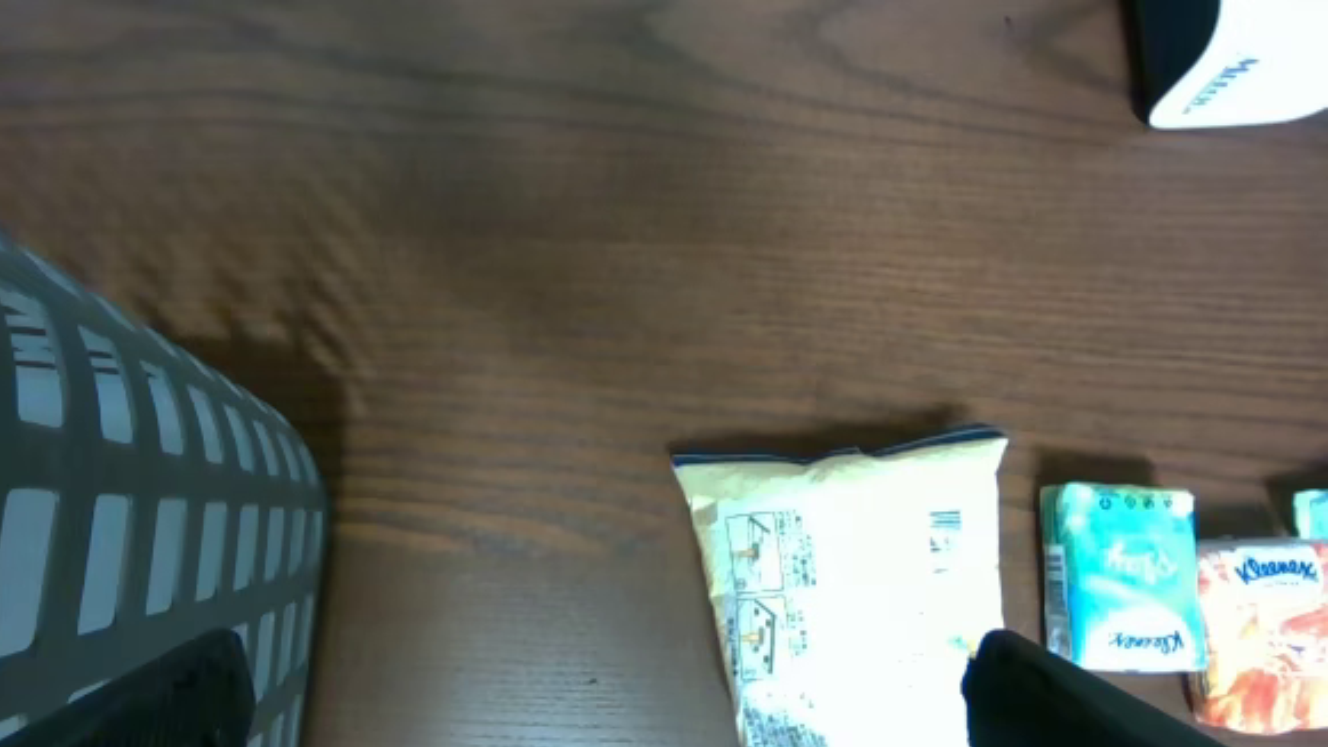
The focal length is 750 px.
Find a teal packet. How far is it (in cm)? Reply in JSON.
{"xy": [1123, 606], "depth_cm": 29.1}
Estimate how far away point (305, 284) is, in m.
0.34
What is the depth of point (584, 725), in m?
0.31
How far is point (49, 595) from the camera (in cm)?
13.2
